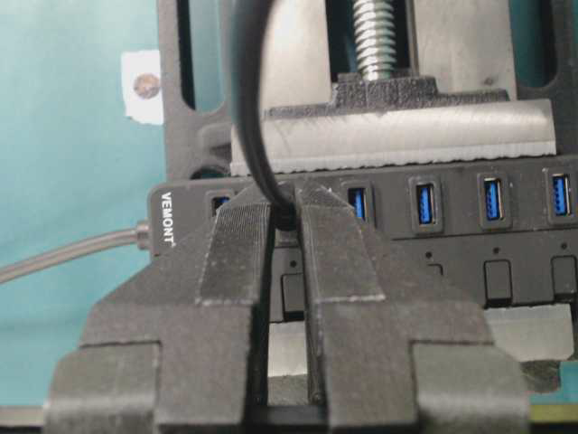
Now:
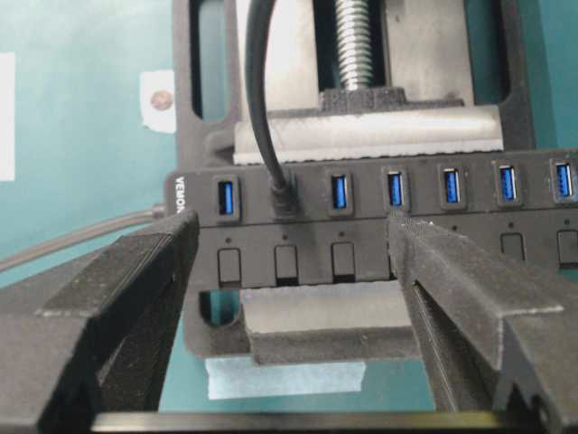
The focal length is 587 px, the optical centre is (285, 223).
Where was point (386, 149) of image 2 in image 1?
[414, 155]
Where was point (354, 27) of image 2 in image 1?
[374, 2]
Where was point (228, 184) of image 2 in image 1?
[224, 200]
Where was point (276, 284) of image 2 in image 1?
[284, 319]
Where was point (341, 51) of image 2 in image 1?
[359, 32]
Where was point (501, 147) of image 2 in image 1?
[553, 151]
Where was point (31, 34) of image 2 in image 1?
out of view
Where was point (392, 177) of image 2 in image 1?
[421, 189]
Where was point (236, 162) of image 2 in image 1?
[233, 172]
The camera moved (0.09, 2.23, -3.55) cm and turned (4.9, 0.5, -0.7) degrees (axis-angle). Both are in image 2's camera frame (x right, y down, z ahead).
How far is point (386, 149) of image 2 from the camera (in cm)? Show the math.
Match in image 1: (414, 155)
Lens distortion: small
Without the rotation = (414, 155) rotated by (-4.9, -0.5, 0.7) degrees = (408, 207)
Parallax in y = 207 - 149 = 58 px
Pixels from centre = 207 - 223 = -16 px
Depth = (focal length * move down - pixels from centre * move ahead) / parallax = (587 * 2.23 - (-16) * (-3.55)) / 58 = (1309.01 - 56.8) / 58 = 1252.21 / 58 = 21.6 cm
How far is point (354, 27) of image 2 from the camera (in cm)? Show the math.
Match in image 1: (374, 2)
Lens distortion: small
Without the rotation = (374, 2) rotated by (-4.9, -0.5, 0.7) degrees = (369, 59)
Parallax in y = 59 - 27 = 32 px
Pixels from centre = 59 - 223 = -164 px
Depth = (focal length * move down - pixels from centre * move ahead) / parallax = (587 * 2.23 - (-164) * (-3.55)) / 32 = (1309.01 - 582.2) / 32 = 726.81 / 32 = 22.7 cm
